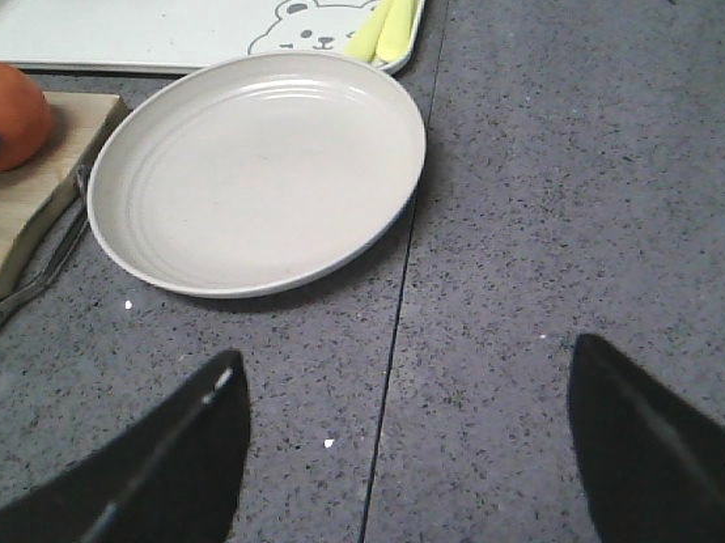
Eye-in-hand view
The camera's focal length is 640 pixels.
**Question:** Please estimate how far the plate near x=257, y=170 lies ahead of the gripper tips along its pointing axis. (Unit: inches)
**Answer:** around 11.5 in

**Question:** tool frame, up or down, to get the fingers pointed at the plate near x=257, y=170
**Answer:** down

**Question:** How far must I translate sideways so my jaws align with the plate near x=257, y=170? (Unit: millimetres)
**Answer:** left: 97 mm

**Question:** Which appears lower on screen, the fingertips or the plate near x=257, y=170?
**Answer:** the fingertips

